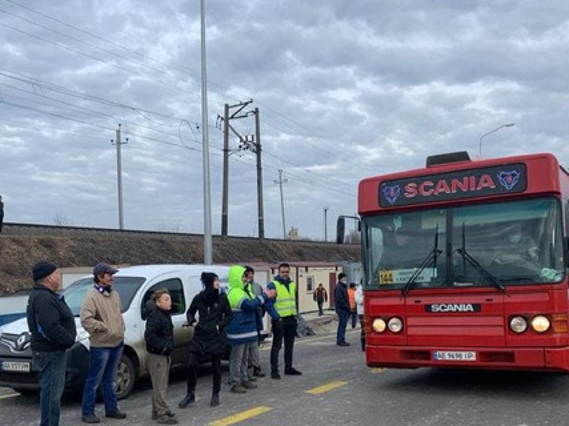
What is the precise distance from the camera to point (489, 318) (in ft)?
25.2

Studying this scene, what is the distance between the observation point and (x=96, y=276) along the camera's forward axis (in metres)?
7.71

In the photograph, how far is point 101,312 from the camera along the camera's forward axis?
763 cm

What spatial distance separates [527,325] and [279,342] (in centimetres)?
416

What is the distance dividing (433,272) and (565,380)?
2.77m

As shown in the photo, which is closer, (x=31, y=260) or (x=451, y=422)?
(x=451, y=422)

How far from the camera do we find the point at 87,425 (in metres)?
7.45

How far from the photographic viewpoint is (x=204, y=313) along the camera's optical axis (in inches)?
323

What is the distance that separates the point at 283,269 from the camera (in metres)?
11.0

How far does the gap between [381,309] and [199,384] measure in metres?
3.30

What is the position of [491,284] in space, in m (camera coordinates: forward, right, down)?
(7.72, 2.41, 0.83)

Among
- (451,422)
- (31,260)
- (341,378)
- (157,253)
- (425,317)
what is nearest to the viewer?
(451,422)

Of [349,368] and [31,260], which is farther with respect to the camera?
[31,260]

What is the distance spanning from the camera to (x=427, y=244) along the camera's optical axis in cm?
829

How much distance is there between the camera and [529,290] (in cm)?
751

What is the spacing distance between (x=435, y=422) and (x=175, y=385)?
14.8 ft

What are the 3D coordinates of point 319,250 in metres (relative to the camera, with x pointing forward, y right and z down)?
(56.08, 2.91, 3.19)

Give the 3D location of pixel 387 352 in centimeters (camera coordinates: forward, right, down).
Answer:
(848, 131, 177)

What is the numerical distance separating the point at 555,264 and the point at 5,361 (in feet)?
22.3

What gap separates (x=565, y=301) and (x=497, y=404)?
4.72 ft

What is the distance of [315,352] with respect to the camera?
14.1 metres

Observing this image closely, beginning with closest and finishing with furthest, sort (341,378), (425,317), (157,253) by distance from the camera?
(425,317)
(341,378)
(157,253)

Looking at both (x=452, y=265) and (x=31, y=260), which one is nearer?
(x=452, y=265)
